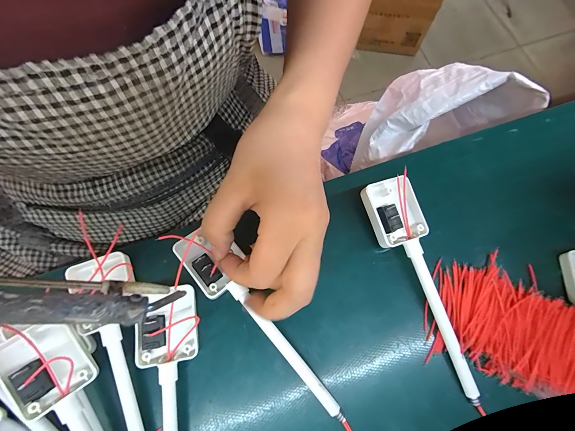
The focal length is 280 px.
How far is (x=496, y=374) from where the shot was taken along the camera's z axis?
18.6 centimetres

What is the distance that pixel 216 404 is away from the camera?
7.22 inches

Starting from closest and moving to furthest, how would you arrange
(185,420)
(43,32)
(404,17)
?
(43,32) → (185,420) → (404,17)

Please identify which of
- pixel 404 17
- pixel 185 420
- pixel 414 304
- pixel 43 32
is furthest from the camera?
pixel 404 17

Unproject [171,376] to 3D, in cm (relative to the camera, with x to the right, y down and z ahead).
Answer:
(-7.4, 10.2, 17.8)

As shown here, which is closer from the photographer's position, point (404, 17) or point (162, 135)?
point (162, 135)

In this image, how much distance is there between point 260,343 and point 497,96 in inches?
19.35

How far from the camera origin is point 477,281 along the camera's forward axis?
0.660ft

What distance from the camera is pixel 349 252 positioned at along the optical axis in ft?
0.703

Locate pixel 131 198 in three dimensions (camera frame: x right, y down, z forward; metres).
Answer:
(-0.148, -0.016, 0.264)

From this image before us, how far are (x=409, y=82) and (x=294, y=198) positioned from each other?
1.309ft

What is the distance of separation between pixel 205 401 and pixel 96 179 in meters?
0.208

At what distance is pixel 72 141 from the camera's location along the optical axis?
0.143 m

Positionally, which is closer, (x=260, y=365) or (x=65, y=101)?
(x=65, y=101)

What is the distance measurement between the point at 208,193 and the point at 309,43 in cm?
18.3

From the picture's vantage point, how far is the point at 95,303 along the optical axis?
122 millimetres

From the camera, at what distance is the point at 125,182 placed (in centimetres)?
25.5

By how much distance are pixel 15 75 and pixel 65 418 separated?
17.6cm

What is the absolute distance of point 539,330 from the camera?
186 mm

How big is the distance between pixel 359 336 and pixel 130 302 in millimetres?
147

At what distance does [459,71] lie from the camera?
0.394 m

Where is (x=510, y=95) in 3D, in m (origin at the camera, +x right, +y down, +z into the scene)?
(0.318, -0.171, 0.399)

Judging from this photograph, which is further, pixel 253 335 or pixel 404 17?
pixel 404 17
